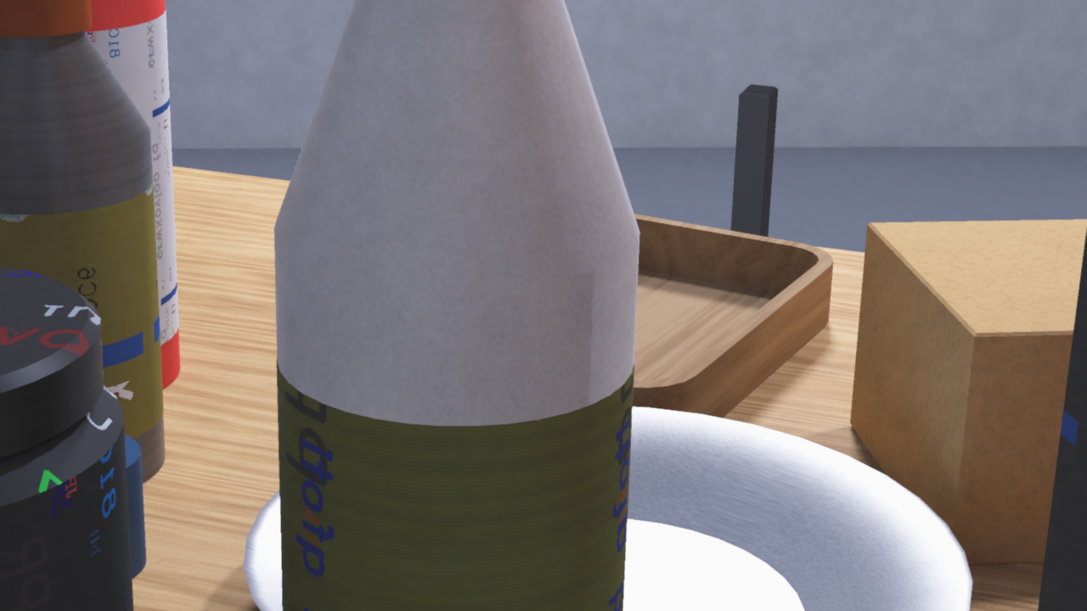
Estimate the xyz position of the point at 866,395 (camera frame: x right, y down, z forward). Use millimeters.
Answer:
(96, 27, 575)

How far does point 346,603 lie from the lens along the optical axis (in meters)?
0.314

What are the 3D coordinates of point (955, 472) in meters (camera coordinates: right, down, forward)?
(0.107, 0.043, 0.500)

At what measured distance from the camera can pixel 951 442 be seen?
1.649 ft

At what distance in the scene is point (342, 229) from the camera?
0.968 ft

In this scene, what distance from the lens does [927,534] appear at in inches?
18.91

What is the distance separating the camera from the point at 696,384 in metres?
0.570

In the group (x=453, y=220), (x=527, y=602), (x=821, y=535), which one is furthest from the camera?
(x=821, y=535)

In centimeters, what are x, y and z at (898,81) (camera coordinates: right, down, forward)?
(72.8, -46.0, 395.4)

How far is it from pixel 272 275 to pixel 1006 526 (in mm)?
311

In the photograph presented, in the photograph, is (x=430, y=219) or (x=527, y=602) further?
(x=527, y=602)

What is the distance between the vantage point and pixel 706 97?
154.50 inches

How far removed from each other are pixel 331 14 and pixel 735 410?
327.8 cm

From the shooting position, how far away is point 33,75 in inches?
19.61

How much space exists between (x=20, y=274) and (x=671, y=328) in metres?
0.335

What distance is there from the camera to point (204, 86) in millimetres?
3812

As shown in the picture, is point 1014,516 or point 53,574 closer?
point 53,574

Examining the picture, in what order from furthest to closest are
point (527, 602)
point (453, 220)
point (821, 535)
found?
point (821, 535), point (527, 602), point (453, 220)

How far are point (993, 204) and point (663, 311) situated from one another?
306.1 centimetres

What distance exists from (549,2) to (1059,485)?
5.52 inches

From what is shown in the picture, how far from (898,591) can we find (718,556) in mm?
54

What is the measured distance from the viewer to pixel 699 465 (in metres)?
0.530
